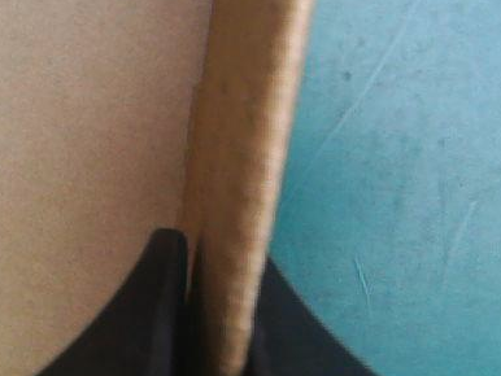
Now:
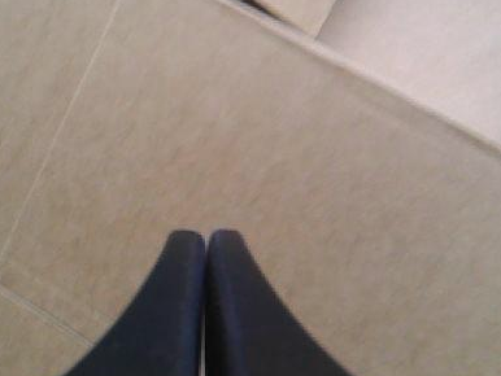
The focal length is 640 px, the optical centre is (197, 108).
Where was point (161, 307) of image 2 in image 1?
on the gripper
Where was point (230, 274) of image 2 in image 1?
on the gripper
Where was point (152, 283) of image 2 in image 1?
on the gripper
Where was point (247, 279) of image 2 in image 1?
on the gripper
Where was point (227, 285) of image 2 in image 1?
on the gripper
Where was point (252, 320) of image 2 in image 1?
on the gripper
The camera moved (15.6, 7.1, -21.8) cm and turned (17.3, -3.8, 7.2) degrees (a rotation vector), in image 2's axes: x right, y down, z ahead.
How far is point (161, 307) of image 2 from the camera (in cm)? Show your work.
In image 1: it moves with the camera, so can't triangulate
Estimated depth ≈ 8.9 cm
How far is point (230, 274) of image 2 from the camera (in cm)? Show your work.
In image 1: it moves with the camera, so can't triangulate
Estimated depth ≈ 9.9 cm
